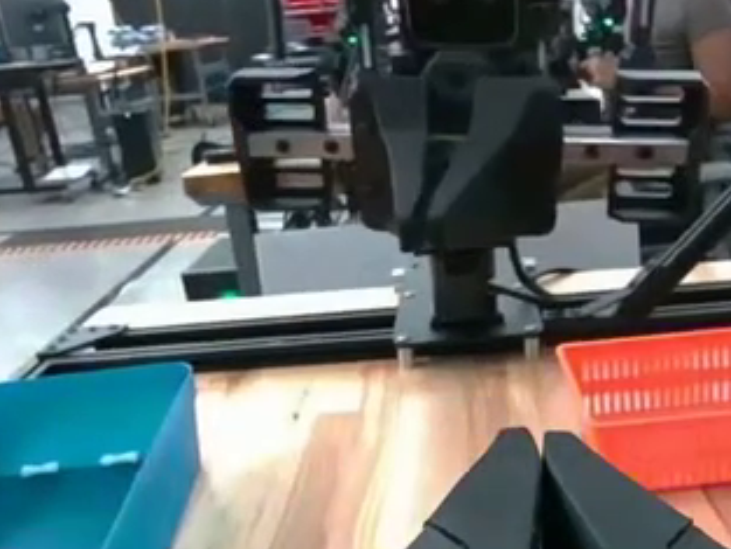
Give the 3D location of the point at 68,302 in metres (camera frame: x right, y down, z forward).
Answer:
(-1.350, 0.140, 3.716)

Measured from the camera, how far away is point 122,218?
482.5 centimetres

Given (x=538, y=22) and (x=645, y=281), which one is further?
(x=645, y=281)

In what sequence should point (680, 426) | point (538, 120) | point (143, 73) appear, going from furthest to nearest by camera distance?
1. point (143, 73)
2. point (680, 426)
3. point (538, 120)

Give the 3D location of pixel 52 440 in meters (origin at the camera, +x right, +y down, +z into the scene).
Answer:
(-0.213, 0.115, 0.546)

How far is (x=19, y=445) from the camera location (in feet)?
1.796

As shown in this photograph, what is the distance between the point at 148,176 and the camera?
18.307ft

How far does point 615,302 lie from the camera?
2.063 feet

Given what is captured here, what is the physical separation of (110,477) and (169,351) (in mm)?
177

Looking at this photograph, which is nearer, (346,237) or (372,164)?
(372,164)

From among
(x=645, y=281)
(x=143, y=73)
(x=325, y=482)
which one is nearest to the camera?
(x=325, y=482)

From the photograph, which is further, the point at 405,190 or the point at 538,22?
the point at 538,22

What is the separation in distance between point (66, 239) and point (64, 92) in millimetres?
1188

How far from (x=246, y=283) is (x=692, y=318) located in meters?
1.218

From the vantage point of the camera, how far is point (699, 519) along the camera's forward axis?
39.2cm

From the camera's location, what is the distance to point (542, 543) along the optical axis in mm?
85

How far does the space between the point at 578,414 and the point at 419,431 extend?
115mm

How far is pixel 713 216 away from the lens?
0.590m

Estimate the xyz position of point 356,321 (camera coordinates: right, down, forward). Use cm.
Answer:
(-0.6, 4.4, 71.1)

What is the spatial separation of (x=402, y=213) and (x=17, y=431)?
41.7cm

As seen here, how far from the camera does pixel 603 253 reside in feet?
5.275

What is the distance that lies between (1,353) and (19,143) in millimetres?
2645

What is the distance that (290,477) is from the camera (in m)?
0.499
